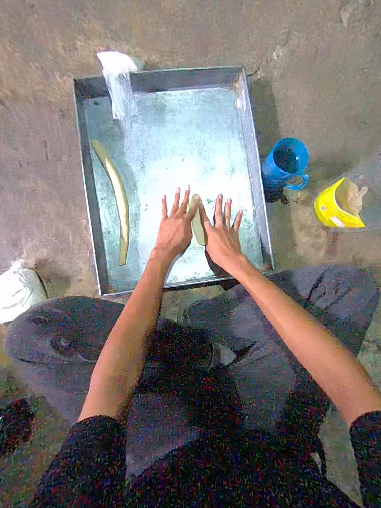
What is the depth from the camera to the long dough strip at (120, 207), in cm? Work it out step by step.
Edges: (98, 141), (125, 264)
Actual span across the line of sight ≈ 31.1 cm
Span in the image = sqrt((125 - 98)^2 + (264 - 141)^2) = 126 px
Focal length ≈ 200 px
Distance from the camera = focal length * actual span / span in the image = 200 * 31.1 / 126 = 49.4 cm
